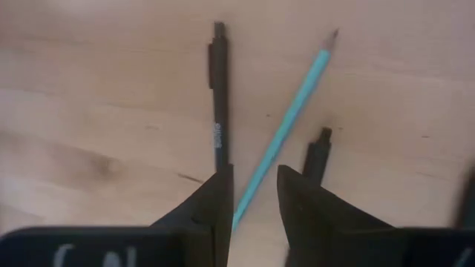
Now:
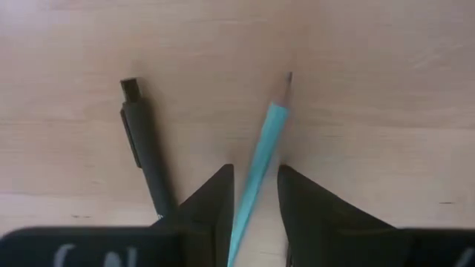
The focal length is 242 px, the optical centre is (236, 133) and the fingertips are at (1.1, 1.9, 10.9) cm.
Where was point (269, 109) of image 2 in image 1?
[318, 57]
